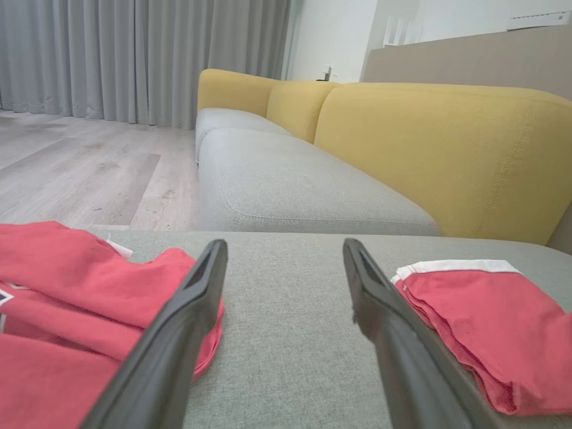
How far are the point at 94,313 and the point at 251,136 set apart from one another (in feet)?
3.826

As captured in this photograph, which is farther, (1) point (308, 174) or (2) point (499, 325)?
(1) point (308, 174)

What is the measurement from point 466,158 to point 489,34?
638 millimetres

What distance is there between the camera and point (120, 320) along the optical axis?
171mm

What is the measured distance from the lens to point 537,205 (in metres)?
0.698

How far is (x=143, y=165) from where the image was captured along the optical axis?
6.103 ft

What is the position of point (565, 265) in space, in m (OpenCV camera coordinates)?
(0.490, 0.089, 0.489)

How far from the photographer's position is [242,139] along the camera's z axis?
46.65 inches

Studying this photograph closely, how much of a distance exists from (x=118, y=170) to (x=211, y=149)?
92.8cm

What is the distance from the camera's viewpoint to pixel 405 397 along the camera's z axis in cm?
6.1

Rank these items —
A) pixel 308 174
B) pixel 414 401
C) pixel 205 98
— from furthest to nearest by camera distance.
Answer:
pixel 205 98
pixel 308 174
pixel 414 401

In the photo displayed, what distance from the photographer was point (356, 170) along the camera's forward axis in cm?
101.4

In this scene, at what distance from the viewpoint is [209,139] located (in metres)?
1.310

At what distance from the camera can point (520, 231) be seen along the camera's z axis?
72.1 cm

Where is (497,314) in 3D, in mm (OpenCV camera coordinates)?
(185, 88, 246)

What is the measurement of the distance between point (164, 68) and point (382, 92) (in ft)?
9.306

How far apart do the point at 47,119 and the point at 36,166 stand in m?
1.659

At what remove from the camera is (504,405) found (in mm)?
185

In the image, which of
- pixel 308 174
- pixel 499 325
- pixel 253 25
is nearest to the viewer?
pixel 499 325

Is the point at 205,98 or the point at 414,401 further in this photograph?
the point at 205,98

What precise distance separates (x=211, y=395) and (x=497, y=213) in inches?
30.19

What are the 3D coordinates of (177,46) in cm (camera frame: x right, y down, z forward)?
(-114.6, -178.5, 310.1)

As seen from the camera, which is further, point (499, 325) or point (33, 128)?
point (33, 128)
